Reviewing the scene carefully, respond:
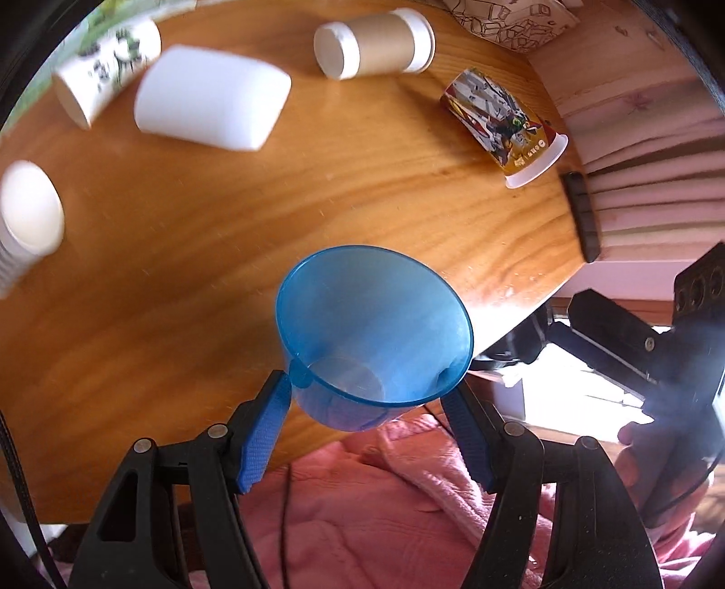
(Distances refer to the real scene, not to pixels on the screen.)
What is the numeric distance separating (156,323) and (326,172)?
15.9cm

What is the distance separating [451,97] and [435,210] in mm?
122

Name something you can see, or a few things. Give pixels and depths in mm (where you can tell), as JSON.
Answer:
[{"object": "panda-print cup", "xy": [106, 73]}, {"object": "printed clear cup", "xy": [505, 122]}, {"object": "translucent blue plastic cup", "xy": [373, 335]}, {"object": "round wooden table", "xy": [316, 190], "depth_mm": 184}, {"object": "white cup", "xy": [212, 97], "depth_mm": 111}, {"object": "brown-sleeved paper cup", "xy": [375, 43]}]

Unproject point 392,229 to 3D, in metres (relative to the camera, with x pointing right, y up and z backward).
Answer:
(0.022, 0.055, -0.207)

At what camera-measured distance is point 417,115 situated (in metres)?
0.215

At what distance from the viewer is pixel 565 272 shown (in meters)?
0.313

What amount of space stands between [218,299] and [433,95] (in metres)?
0.276

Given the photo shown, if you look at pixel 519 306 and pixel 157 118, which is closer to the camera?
pixel 157 118

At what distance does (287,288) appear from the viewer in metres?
0.104

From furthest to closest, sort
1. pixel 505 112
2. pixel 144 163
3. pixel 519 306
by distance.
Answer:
pixel 519 306, pixel 505 112, pixel 144 163

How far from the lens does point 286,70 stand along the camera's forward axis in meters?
0.167

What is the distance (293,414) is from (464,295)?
0.172m

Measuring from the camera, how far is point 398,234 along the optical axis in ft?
0.687

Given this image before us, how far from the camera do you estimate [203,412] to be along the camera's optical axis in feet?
0.517

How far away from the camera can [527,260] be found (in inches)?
10.76

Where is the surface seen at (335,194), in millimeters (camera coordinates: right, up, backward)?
(-20, 78, -189)

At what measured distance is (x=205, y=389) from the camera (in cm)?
15.9
